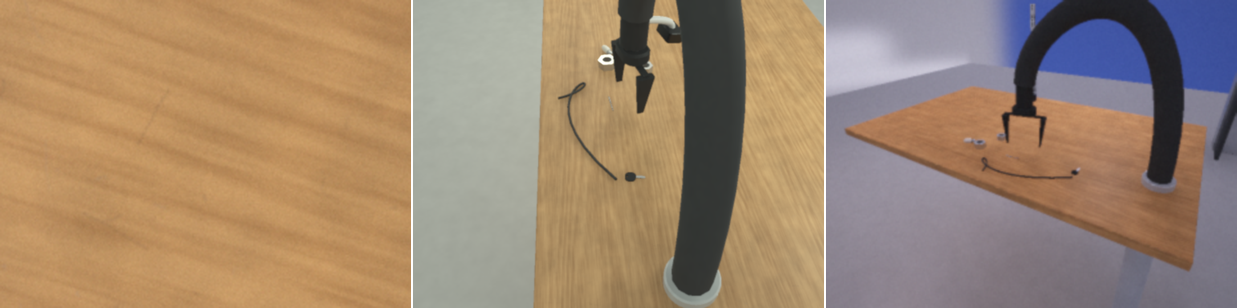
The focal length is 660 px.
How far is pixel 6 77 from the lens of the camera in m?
0.158

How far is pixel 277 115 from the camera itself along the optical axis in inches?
6.34

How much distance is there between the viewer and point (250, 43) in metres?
0.157

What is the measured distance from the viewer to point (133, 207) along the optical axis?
165 mm

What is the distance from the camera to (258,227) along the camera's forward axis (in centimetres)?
16.7

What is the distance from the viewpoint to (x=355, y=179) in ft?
0.540

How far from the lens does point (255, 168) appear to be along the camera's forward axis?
6.44 inches

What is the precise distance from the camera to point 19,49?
0.157 metres
